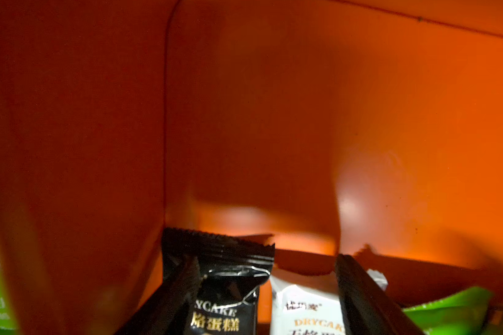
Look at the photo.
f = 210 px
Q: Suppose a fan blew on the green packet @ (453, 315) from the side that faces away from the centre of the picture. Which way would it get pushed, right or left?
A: left
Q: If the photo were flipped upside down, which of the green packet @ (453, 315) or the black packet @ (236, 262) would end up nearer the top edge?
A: the green packet
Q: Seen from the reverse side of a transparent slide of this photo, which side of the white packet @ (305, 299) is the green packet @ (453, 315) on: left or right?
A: left
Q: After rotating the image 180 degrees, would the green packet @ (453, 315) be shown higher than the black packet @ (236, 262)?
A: yes
